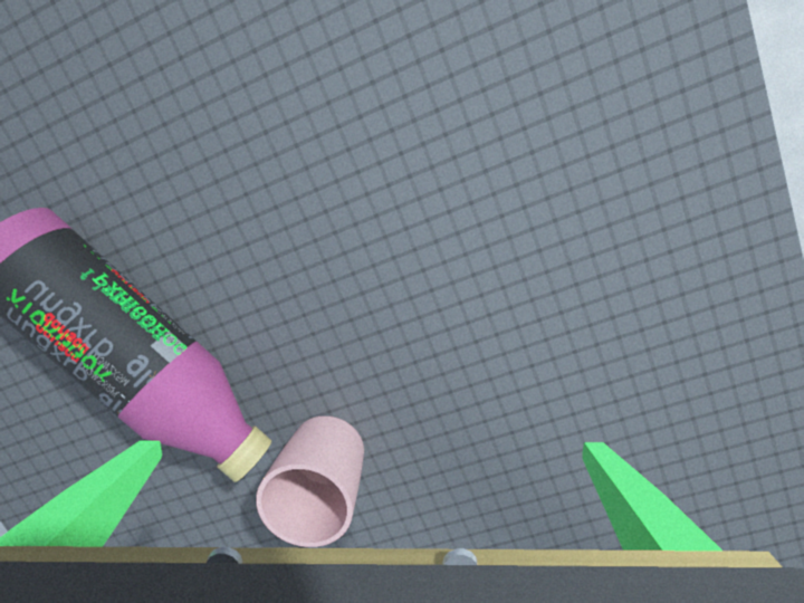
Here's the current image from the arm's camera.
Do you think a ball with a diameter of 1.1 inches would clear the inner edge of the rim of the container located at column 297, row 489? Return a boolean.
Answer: true
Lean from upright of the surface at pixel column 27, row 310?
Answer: 88°
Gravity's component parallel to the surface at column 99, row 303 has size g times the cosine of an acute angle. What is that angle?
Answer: 34°
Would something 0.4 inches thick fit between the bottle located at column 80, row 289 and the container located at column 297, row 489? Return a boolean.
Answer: false
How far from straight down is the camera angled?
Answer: 18°
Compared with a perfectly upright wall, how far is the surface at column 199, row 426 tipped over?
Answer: 56°
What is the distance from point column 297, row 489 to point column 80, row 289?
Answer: 6.5 inches
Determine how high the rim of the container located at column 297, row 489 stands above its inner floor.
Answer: 1.9 inches
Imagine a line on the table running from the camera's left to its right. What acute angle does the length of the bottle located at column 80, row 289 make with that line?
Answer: 45°
